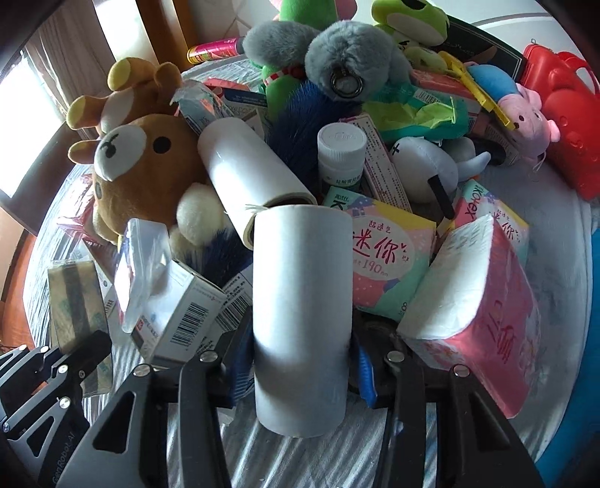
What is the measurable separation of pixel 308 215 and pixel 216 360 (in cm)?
6.3

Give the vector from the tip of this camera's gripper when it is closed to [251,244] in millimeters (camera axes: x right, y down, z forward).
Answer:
(-26, -41, -10)

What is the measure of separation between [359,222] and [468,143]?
0.540 feet

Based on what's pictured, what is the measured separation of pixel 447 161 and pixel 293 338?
175 millimetres

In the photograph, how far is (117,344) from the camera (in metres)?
0.161

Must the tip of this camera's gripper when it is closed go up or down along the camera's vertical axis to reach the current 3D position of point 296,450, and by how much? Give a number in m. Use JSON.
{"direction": "down", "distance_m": 0.104}

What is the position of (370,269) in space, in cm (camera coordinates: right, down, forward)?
(4.1, 0.9, 13.0)

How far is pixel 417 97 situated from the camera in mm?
152

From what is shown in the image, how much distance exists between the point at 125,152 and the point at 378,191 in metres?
0.189

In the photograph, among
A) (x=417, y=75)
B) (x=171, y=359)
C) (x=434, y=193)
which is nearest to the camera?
(x=171, y=359)

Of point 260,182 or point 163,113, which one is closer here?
point 260,182

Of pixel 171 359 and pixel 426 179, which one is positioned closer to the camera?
pixel 171 359

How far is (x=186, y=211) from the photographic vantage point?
0.137 meters

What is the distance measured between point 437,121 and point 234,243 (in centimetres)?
18.5

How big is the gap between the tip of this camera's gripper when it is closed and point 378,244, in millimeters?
63

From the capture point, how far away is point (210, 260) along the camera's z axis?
141 millimetres

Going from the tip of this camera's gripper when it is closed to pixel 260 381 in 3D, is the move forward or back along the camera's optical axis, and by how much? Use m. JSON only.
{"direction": "back", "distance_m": 0.040}

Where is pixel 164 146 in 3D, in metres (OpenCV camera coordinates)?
(-0.100, -0.079, 0.136)

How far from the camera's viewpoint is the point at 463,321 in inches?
2.89

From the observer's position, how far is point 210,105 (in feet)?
0.481

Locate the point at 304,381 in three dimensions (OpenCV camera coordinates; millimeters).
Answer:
(2, 49, 80)

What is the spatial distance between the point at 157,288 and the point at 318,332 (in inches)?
3.67

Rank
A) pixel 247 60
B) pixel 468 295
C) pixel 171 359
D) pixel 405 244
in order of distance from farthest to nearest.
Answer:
pixel 247 60 > pixel 405 244 > pixel 171 359 > pixel 468 295

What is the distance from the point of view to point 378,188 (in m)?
0.164

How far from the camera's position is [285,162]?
155 millimetres

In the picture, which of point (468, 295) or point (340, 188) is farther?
point (340, 188)

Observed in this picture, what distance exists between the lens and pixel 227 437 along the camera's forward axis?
126mm
